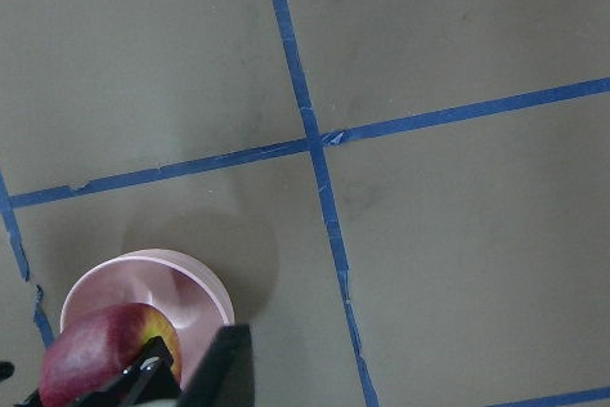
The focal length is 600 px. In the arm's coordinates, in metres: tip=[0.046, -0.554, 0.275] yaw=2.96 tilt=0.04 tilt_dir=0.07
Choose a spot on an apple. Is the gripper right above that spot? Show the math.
Apple: pixel (98, 344)
Spot straight below the gripper: (420, 157)
Gap right in the picture ≈ -0.195 m
Gap up in the picture ≈ -0.094 m
Picture right, in the arm's axes = (cos(yaw), sin(yaw)) = (cos(2.96), sin(2.96)) = (-0.984, 0.181)
Picture up, in the arm's axes = (-sin(yaw), cos(yaw)) = (-0.181, -0.984)
Move = gap right × picture right + gap up × picture up = -0.195 × (-0.984, 0.181) + (-0.094) × (-0.181, -0.984) = (0.209, 0.057) m
Target = tip + move = (0.046, -0.554) + (0.209, 0.057) = (0.255, -0.497) m
Length of the move = √(0.209² + 0.057²) = 0.217 m
Lined up (within 0.02 m)? 0.217 ≥ 0.02, so no
